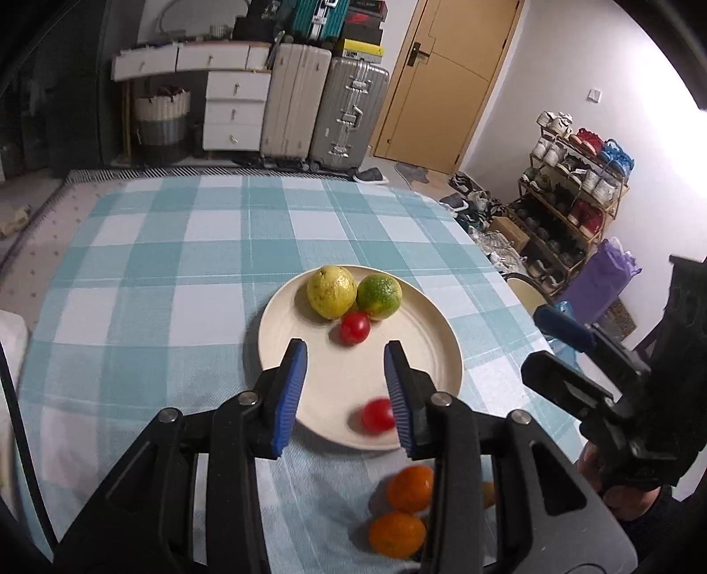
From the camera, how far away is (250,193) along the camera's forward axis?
1.586 feet

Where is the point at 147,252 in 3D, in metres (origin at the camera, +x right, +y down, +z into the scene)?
(-0.289, -0.036, 0.315)

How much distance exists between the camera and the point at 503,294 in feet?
1.534

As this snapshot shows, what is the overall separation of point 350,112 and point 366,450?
1.829m

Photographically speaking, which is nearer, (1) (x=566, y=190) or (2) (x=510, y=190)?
(1) (x=566, y=190)

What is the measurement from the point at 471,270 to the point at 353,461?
1.343ft

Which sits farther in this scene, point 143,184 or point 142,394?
point 143,184

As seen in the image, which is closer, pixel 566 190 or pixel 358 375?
pixel 358 375

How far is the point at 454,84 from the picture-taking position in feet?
6.430

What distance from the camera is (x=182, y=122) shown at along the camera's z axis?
1366 mm

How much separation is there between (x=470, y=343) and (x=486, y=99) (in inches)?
113.51

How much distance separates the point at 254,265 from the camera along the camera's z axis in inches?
14.02

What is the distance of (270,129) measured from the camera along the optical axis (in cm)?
150.7

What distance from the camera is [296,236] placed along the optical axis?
42.0 cm

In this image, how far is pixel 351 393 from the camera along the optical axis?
0.258 meters

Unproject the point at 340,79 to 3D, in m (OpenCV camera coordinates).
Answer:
(-0.043, -1.246, 1.375)

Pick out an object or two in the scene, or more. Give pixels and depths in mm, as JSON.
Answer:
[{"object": "cream plate", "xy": [424, 318], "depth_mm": 346}]

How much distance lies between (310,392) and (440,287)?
0.911 ft
